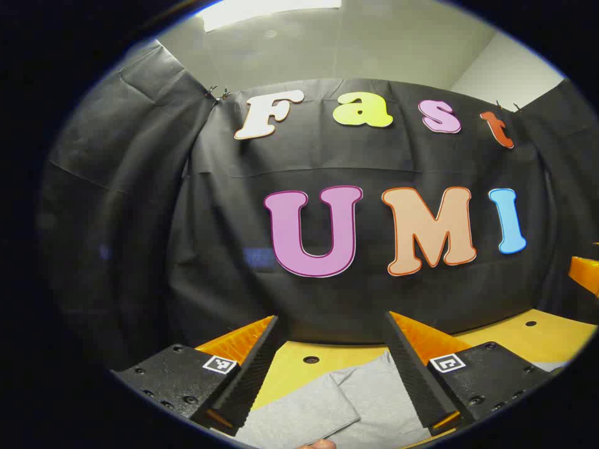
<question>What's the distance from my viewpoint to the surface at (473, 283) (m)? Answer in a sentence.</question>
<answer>Seen from the camera, the surface at (473, 283) lies at a depth of 0.44 m.</answer>
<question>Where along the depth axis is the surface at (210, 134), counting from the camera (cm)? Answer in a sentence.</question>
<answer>The surface at (210, 134) has a depth from the camera of 77 cm.</answer>
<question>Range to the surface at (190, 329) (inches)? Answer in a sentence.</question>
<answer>Measured from the camera, the surface at (190, 329) is 23 in away.</answer>
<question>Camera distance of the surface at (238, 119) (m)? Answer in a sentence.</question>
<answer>The surface at (238, 119) lies at roughly 0.80 m from the camera.</answer>
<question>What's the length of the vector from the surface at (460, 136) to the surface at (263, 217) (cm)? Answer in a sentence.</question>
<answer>The straight-line distance between the surface at (460, 136) and the surface at (263, 217) is 88 cm.</answer>
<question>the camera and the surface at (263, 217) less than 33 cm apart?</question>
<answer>no</answer>
